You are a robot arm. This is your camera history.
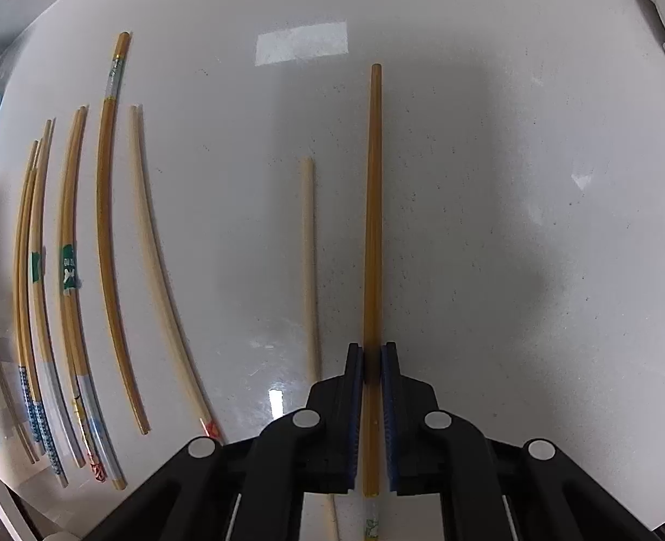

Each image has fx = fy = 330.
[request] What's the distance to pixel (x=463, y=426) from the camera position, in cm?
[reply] 7.2 centimetres
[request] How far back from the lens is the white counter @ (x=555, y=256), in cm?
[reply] 12.0 centimetres
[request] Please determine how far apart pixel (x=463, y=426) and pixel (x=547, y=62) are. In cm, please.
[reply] 16.9 centimetres
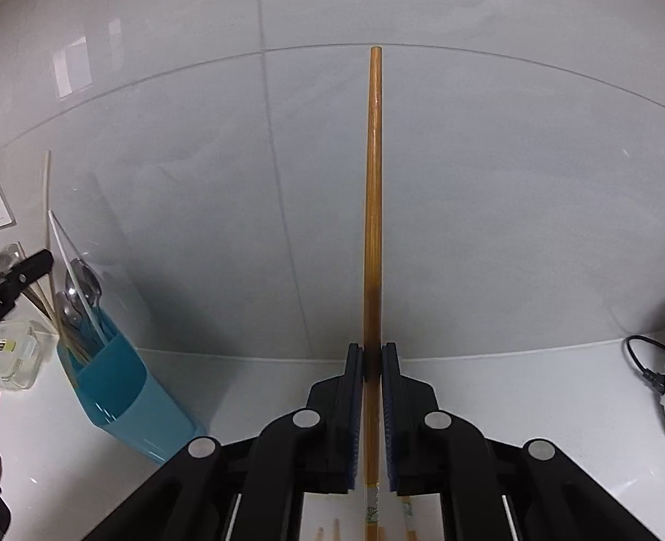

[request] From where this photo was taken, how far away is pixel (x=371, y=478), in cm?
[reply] 12.9 centimetres
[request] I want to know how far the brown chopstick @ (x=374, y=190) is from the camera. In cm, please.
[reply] 12.4 centimetres
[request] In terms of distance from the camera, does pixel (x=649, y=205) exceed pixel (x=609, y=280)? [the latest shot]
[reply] no
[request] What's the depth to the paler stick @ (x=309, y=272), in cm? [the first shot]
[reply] 13.3 centimetres
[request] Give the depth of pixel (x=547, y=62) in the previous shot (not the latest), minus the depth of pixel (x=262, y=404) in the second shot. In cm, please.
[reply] -24.5 centimetres
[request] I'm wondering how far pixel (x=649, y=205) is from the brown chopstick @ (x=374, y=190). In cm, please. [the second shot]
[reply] 30.5 centimetres
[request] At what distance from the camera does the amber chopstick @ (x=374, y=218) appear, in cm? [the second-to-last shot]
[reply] 12.9 centimetres
